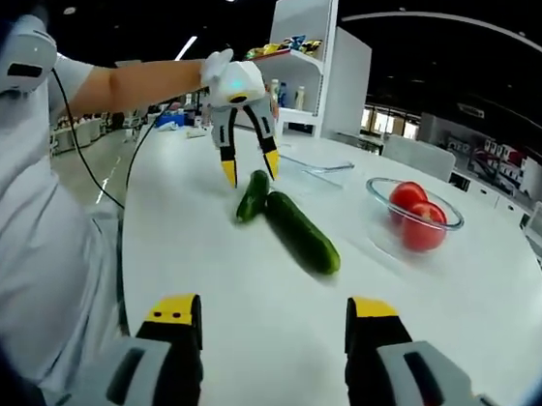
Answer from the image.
estimated 3D distance, pixel <270, 234> to pixel <269, 245> (inches) ... 0.9
pixel <348, 108>–pixel <300, 68> distance (inches) ... 80.8
distance camera to pixel <211, 60> (inches) ... 8.2
Euclidean distance pixel <211, 60> to pixel <335, 180> (inches) ... 14.9
d_depth(pixel <300, 68>, pixel <422, 327>) (inches) ... 40.4
